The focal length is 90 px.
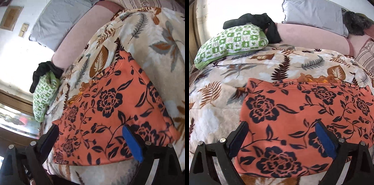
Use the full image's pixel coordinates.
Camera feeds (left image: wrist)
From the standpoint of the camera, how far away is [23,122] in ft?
3.094

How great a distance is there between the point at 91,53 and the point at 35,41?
0.623m

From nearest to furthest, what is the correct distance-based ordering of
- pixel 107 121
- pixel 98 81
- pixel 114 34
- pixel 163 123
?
pixel 163 123, pixel 107 121, pixel 98 81, pixel 114 34

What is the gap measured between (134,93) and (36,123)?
4.661 ft

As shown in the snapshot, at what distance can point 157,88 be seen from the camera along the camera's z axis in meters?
0.141

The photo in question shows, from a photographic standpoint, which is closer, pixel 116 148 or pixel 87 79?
pixel 116 148

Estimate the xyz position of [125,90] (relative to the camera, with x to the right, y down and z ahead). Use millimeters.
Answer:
(73, -5, 182)

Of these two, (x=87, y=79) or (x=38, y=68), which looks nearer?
(x=87, y=79)

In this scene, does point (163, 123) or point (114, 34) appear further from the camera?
point (114, 34)

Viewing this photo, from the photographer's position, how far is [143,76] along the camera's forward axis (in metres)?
0.149

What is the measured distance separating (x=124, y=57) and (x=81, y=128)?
23.8 cm

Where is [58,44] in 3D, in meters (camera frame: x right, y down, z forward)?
(-0.291, -0.427, 0.650)

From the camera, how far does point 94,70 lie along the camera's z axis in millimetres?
383

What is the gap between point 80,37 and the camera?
0.531 metres

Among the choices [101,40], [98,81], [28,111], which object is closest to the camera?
[98,81]

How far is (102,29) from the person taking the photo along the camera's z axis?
469mm

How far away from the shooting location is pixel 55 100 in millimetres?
642

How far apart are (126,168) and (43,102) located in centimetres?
76.5

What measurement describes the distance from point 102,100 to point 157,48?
212 millimetres

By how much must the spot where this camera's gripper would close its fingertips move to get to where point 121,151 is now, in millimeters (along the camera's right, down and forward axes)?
(57, 58, 0)

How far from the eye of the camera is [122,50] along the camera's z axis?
0.721ft

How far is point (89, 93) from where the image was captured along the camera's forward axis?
291 millimetres

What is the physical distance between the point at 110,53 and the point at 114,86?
0.597 feet

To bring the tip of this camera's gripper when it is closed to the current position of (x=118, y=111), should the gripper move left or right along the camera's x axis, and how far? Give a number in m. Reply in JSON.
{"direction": "right", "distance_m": 0.057}

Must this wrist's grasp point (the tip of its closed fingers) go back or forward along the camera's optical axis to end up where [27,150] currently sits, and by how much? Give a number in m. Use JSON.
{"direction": "back", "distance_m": 0.079}

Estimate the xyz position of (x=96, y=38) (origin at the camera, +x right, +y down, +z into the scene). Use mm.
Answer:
(28, -353, 494)

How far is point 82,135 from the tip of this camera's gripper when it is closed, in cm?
12.6
